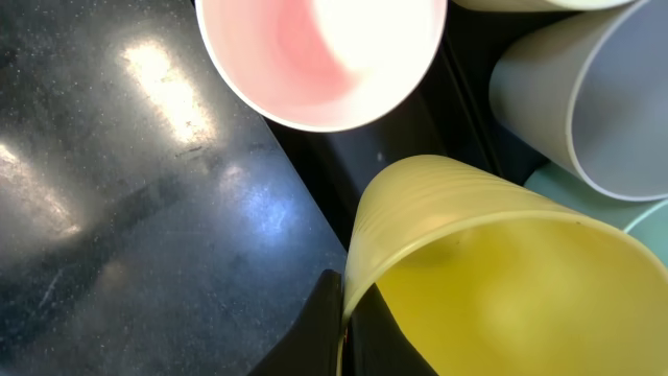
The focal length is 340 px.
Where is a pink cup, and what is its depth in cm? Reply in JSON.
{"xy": [317, 52], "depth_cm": 18.0}
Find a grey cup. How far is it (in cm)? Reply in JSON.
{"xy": [616, 94], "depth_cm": 16.1}
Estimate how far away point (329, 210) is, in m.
0.22
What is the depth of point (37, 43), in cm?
18.1
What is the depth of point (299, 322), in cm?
7.2
